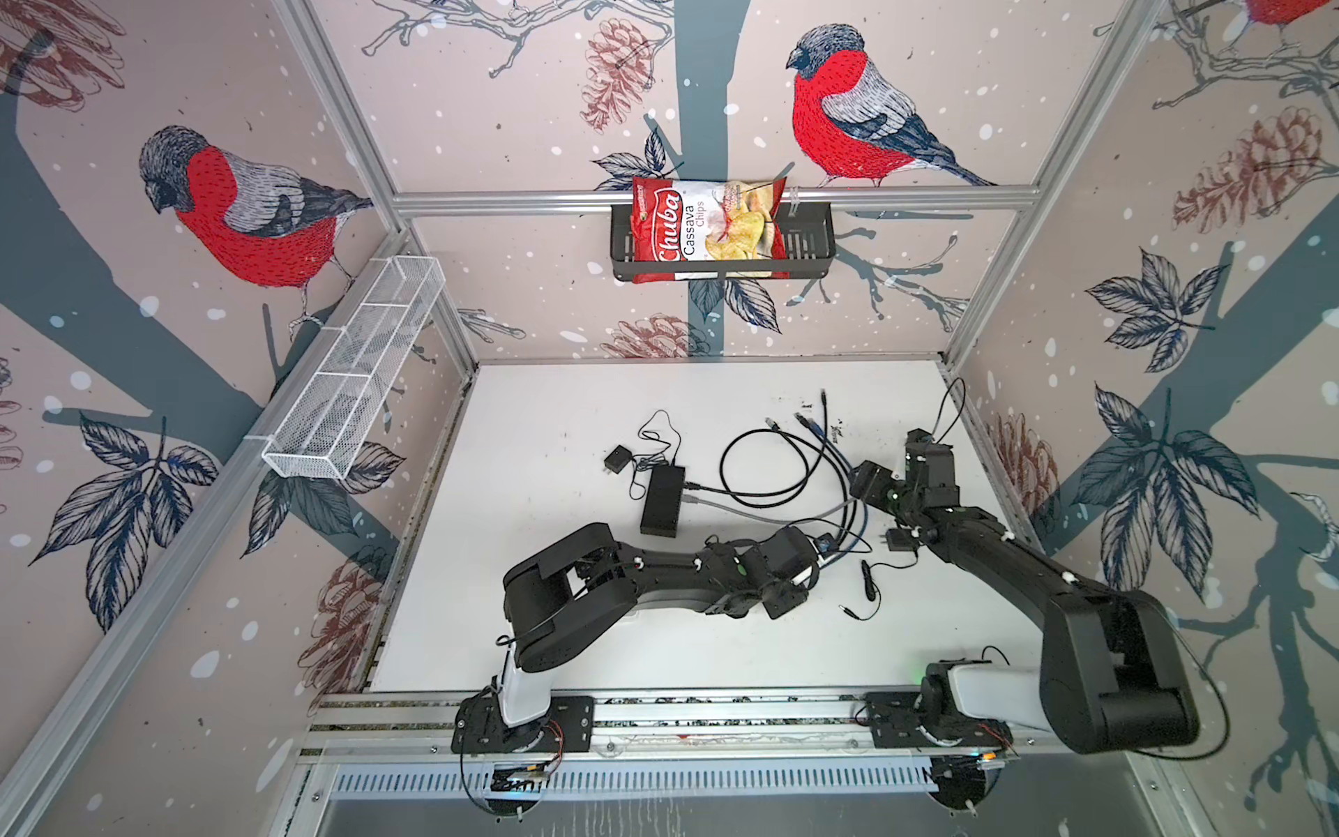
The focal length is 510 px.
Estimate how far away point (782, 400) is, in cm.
117.0
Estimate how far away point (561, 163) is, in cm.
93.4
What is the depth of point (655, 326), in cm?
123.6
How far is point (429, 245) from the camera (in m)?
1.045
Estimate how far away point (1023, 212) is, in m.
0.979
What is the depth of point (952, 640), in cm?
82.1
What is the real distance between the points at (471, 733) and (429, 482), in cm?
52.6
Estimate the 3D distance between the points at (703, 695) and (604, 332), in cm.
80.2
